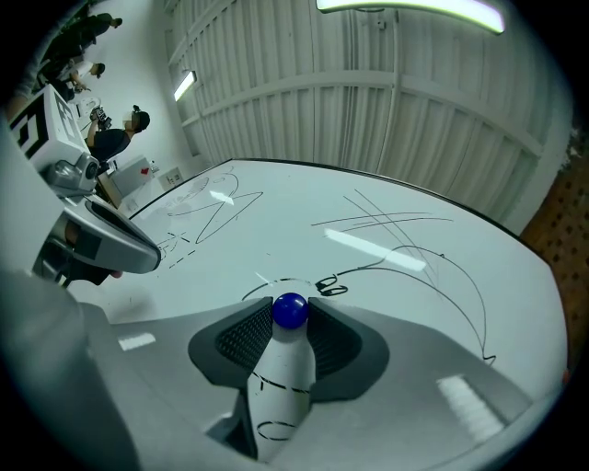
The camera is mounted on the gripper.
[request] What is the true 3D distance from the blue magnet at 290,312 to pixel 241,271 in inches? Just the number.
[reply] 2.8
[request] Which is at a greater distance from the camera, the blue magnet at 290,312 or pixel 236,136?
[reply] pixel 236,136
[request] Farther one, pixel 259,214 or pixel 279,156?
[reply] pixel 279,156
